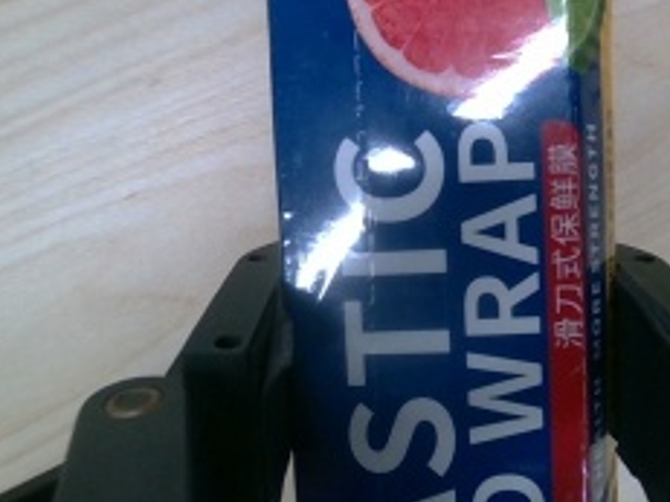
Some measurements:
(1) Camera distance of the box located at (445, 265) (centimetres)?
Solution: Relative to the camera, the box located at (445, 265) sits at a depth of 8.2 centimetres.
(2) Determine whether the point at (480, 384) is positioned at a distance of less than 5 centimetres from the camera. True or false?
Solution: false
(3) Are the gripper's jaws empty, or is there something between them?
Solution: Something is between them
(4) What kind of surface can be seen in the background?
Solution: A light wood-grain surface
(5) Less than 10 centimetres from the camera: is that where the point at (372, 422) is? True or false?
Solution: true
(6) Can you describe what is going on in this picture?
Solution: A glossy blue box with large pale lettering and a picture of a cut pink citrus fruit sits between the dark jaws of a gripper. Bright reflections shine off the packaging, and a light wood-grain surface fills the background.
